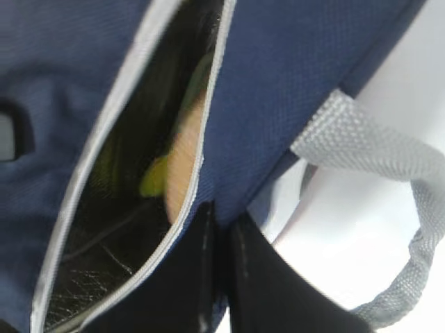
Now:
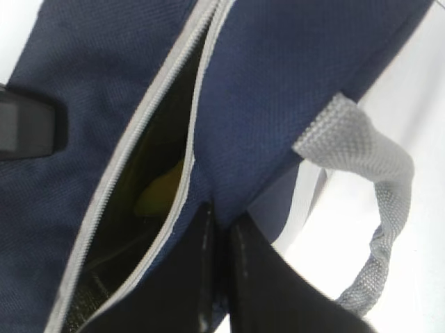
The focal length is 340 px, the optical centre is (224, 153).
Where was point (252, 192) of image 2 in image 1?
moved
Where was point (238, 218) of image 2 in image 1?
on the gripper
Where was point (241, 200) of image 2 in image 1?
moved
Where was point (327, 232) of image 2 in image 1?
out of view
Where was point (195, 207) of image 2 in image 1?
moved
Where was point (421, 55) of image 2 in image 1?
out of view
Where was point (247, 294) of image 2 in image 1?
on the gripper
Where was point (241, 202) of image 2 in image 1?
moved
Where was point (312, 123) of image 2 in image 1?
moved
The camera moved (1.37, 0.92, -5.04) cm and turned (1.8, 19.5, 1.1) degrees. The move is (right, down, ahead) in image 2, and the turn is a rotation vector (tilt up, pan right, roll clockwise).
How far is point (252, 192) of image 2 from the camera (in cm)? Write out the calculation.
In image 1: it moved, so can't triangulate
Depth ≈ 10.6 cm
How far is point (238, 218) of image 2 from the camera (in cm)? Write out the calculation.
In image 1: it moves with the camera, so can't triangulate
Depth ≈ 10.2 cm
